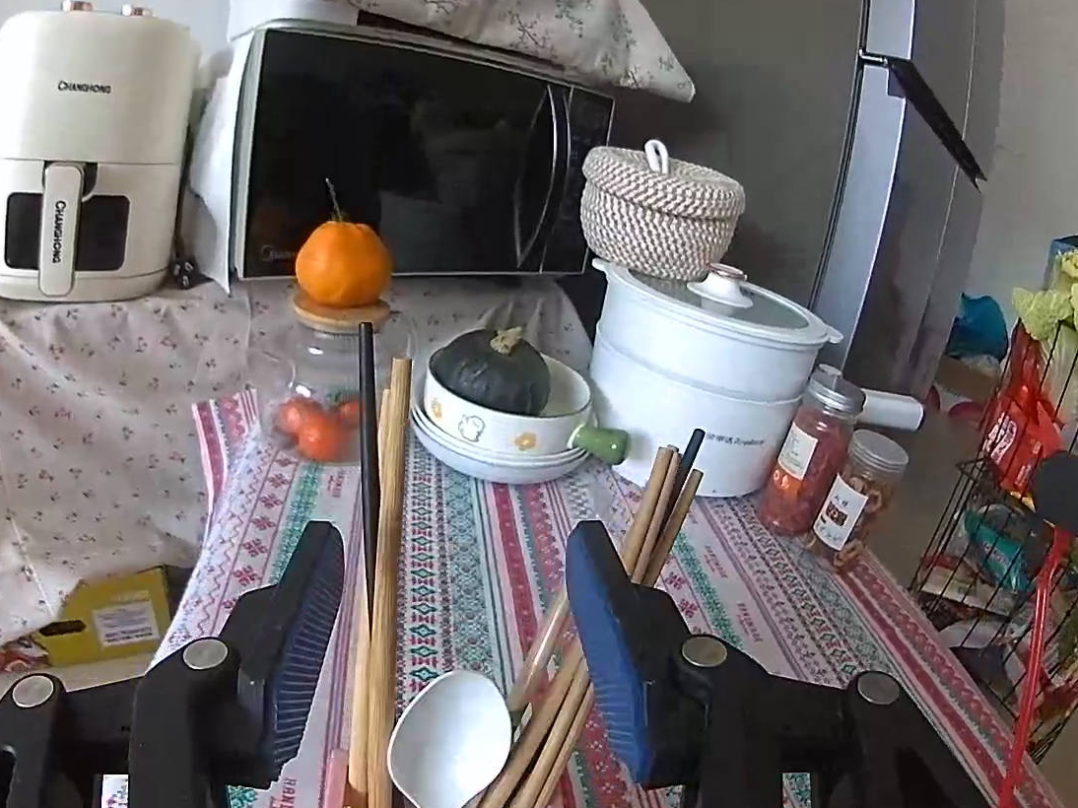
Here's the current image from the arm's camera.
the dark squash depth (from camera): 51 cm
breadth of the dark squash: 10 cm
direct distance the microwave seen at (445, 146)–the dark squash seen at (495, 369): 27 cm
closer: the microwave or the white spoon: the white spoon
